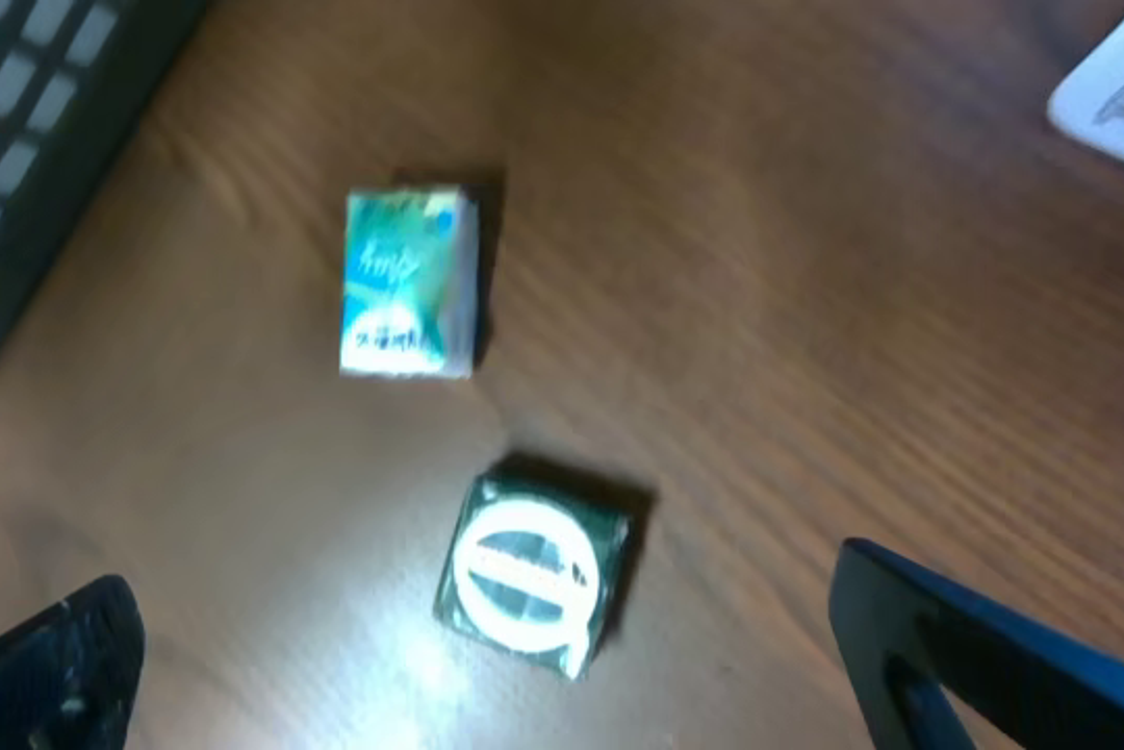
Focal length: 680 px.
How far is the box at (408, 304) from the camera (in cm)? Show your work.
True size ~ 7.5 cm
Opposite edges: (406, 376), (412, 191)
Apparent size = sqrt((412 - 406)**2 + (376 - 191)**2) = 185 px
Depth = focal length * true size / apparent size = 680 * 7.5 / 185 = 27.6 cm
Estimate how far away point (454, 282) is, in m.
0.272
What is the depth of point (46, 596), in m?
0.370
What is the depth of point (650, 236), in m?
0.271
